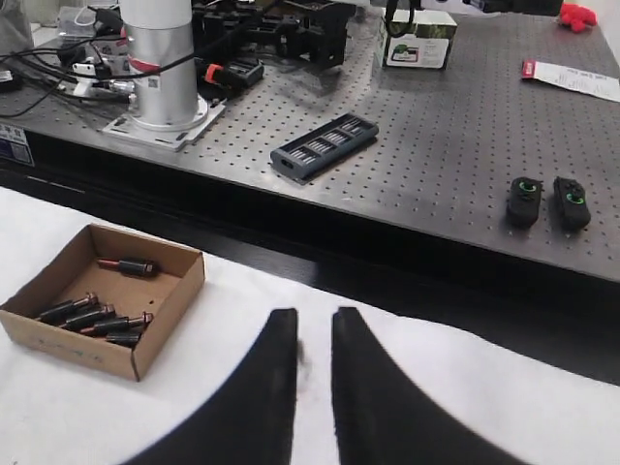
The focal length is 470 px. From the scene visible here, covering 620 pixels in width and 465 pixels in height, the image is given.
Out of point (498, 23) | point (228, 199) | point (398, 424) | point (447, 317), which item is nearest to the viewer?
point (398, 424)

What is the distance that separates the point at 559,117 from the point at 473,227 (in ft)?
1.441

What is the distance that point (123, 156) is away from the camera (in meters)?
0.694

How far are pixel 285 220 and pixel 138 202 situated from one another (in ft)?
0.741

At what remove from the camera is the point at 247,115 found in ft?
2.698

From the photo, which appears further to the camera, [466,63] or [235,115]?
[466,63]

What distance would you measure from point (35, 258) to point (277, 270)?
299 mm

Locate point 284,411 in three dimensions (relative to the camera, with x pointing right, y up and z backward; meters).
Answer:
(-0.005, -0.032, -0.075)

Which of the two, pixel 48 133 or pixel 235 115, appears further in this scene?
pixel 235 115

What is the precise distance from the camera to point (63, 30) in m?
0.925

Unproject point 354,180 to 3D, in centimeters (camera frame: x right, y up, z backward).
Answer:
(5.7, 4.5, -69.8)

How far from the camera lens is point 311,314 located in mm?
563

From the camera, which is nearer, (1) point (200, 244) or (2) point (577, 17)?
(1) point (200, 244)

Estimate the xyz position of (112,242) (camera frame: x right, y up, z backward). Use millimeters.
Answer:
(-246, -38, -580)

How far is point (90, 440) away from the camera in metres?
0.432

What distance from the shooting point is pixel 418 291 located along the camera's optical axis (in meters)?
0.610

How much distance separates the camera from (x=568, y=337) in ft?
1.879

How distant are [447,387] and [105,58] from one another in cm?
73.5

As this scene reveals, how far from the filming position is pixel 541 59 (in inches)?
46.25

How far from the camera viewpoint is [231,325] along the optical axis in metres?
0.541

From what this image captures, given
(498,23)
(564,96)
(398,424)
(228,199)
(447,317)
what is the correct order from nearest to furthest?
(398,424) → (447,317) → (228,199) → (564,96) → (498,23)

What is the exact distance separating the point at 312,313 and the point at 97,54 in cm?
60.1

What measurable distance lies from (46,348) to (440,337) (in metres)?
0.425
